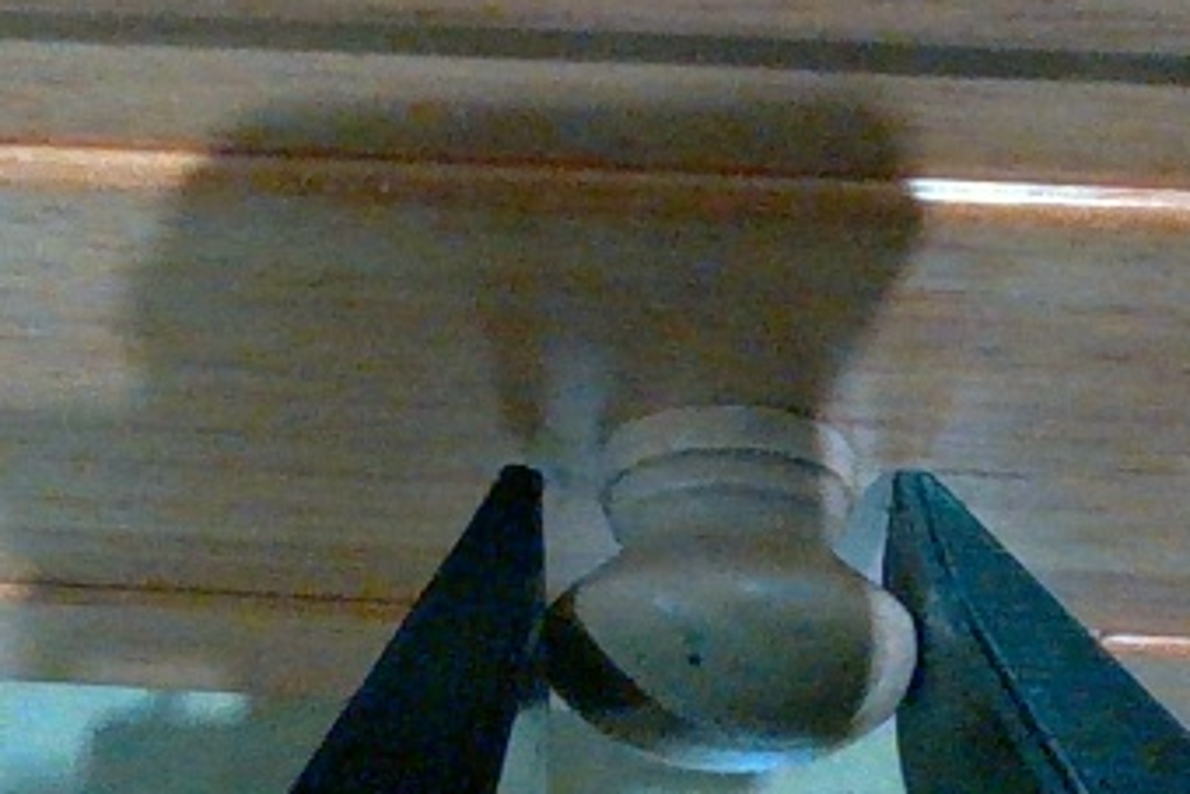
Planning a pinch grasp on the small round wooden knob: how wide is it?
20 millimetres
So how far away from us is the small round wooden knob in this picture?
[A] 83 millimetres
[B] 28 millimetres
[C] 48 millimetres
[A]
